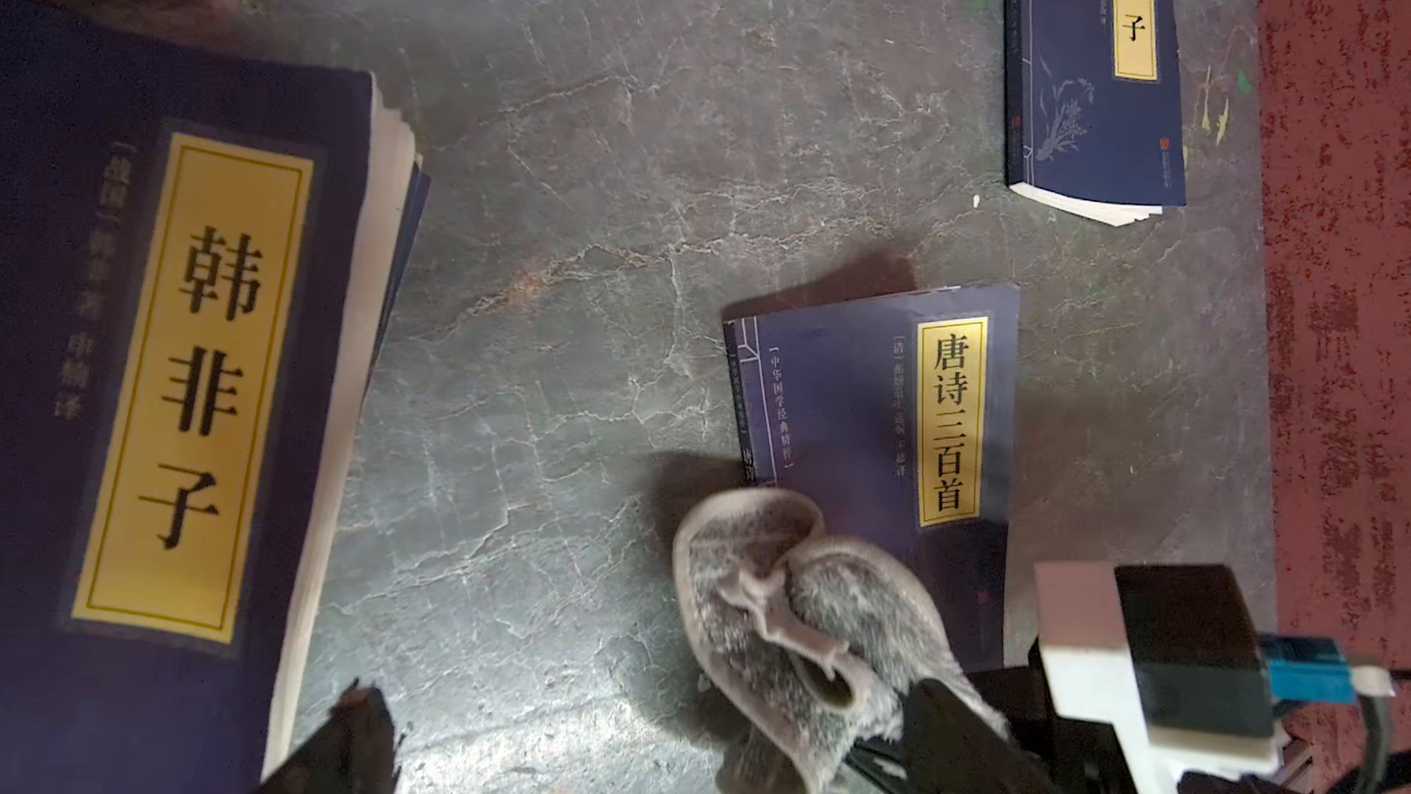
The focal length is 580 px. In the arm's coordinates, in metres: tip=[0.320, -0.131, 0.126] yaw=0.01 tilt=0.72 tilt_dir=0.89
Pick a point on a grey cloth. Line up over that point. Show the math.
Grey cloth: pixel (787, 630)
Spot straight below the gripper: (481, 565)
Offset right in the picture ≈ 0.094 m
Offset up in the picture ≈ -0.023 m
Picture right, in the arm's axes = (cos(yaw), sin(yaw)) = (cos(0.01), sin(0.01)) = (1.000, 0.010)
Picture up, in the arm's axes = (-sin(yaw), cos(yaw)) = (-0.010, 1.000)
Move = offset right × picture right + offset up × picture up = 0.094 × (1.000, 0.010) + (-0.023) × (-0.010, 1.000) = (0.094, -0.022) m
New position = tip + move = (0.320, -0.131) + (0.094, -0.022) = (0.414, -0.153) m
Length of the move = √(0.094² + (-0.022)²) = 0.097 m
Lined up before the move (within 0.02 m)? 0.097 ≥ 0.02, so no
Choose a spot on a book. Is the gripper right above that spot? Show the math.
Book: pixel (841, 422)
Spot straight below the gripper: (481, 565)
Offset right in the picture ≈ 0.157 m
Offset up in the picture ≈ 0.043 m
Picture right, in the arm's axes = (cos(yaw), sin(yaw)) = (cos(0.01), sin(0.01)) = (1.000, 0.010)
Picture up, in the arm's axes = (-sin(yaw), cos(yaw)) = (-0.010, 1.000)
Move = offset right × picture right + offset up × picture up = 0.157 × (1.000, 0.010) + 0.043 × (-0.010, 1.000) = (0.157, 0.045) m
New position = tip + move = (0.320, -0.131) + (0.157, 0.045) = (0.477, -0.086) m
Length of the move = √(0.157² + 0.045²) = 0.163 m
Lined up (within 0.02 m)? 0.163 ≥ 0.02, so no
